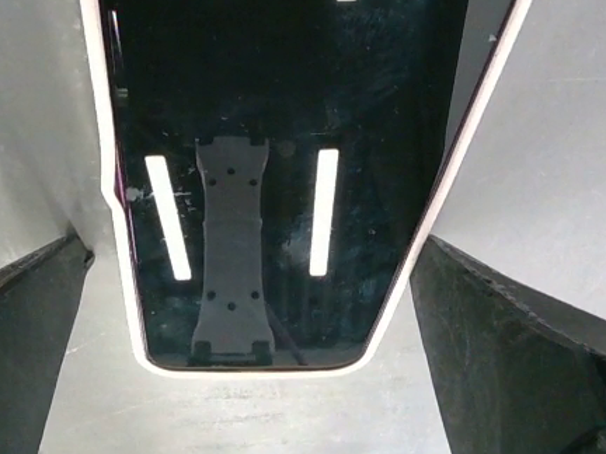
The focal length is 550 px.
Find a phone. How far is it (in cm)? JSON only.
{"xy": [300, 34], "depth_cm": 10.1}
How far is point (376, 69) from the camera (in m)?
0.106
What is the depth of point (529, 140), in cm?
13.2
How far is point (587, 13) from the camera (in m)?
0.108
